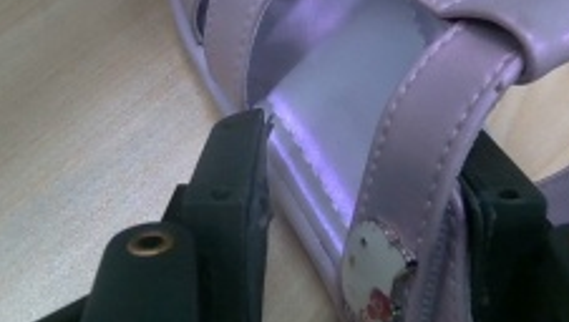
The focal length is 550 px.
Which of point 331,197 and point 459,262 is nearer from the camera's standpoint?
point 459,262

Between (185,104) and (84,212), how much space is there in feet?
0.12

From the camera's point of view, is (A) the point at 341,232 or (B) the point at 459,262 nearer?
(B) the point at 459,262

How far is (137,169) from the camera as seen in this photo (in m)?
0.13

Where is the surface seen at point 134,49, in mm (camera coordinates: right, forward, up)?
(-39, 140, 29)

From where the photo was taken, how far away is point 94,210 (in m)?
0.13

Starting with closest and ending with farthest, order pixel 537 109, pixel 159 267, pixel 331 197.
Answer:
pixel 159 267, pixel 331 197, pixel 537 109

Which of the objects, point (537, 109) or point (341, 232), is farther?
point (537, 109)

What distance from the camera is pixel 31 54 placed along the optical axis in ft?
0.45

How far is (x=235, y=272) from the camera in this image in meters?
0.07

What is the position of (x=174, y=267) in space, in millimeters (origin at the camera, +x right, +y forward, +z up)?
(-13, 67, -13)

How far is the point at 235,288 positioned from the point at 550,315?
0.04m

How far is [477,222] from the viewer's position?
7.5cm

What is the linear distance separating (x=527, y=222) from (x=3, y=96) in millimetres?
118

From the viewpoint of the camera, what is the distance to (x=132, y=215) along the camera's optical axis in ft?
0.42

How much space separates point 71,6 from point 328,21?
0.222ft

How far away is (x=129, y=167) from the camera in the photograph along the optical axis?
0.13m

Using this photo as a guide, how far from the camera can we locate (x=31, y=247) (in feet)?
0.40

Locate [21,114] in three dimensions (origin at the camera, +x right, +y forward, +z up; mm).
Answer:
(-63, 130, 11)

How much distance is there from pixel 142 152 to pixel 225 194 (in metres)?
0.06

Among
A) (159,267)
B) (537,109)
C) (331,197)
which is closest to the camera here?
(159,267)

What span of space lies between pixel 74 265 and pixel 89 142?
0.03m

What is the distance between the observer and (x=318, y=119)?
0.13 meters
